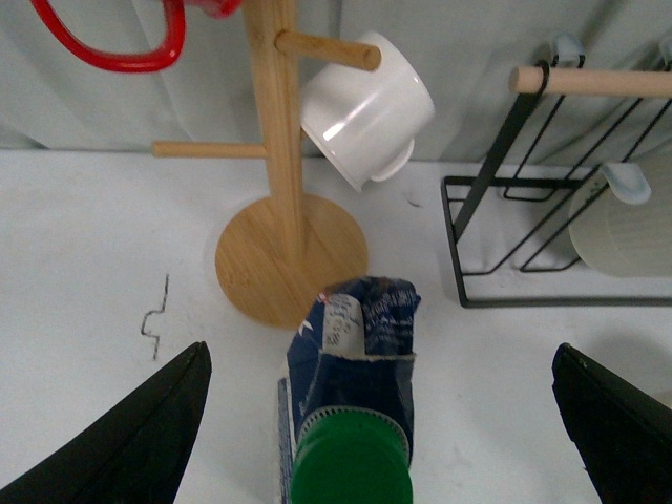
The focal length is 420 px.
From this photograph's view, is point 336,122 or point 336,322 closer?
point 336,322

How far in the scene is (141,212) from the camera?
378mm

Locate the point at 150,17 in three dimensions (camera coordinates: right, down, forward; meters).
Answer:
(-0.113, -0.147, 0.253)

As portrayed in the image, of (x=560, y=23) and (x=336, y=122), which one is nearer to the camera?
(x=336, y=122)

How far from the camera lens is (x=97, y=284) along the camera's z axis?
342 mm

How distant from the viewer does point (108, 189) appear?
1.277 feet

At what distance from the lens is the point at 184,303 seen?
337 millimetres

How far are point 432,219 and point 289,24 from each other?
0.252 meters

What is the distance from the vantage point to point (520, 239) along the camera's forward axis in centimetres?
37.8

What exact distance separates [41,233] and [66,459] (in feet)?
1.223

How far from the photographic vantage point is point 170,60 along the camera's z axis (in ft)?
0.467

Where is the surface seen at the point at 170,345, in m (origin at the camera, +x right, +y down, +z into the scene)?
(-0.126, 0.067, 0.319)

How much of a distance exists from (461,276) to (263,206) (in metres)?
0.180

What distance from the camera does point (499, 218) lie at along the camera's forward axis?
38.9 cm

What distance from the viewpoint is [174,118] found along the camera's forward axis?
0.349m

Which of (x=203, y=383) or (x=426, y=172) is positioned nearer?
(x=203, y=383)

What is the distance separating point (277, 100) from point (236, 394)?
20.9 cm

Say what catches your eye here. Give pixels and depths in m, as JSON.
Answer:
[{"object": "wooden mug tree", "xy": [285, 210], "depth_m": 0.272}, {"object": "red mug", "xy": [117, 43], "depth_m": 0.279}]
